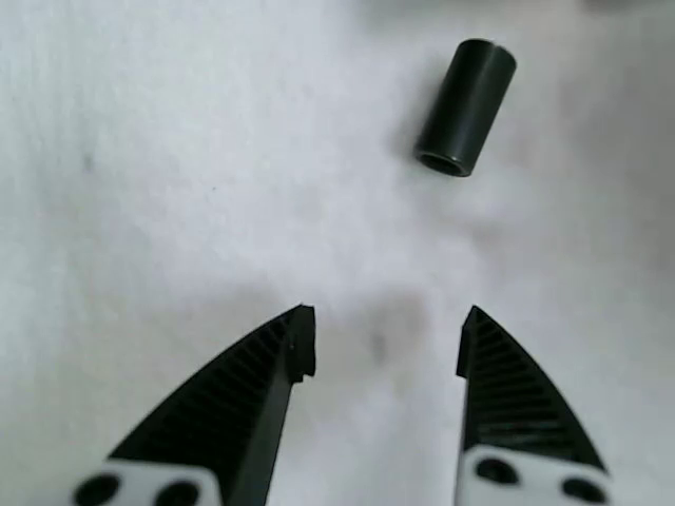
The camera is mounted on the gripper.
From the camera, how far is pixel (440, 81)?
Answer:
151 millimeters
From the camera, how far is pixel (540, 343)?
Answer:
138 millimeters
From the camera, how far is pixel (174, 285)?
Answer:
157 millimeters
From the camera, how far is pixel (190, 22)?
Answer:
167 millimeters
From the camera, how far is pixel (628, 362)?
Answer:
133 millimeters
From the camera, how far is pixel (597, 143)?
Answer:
141 millimeters
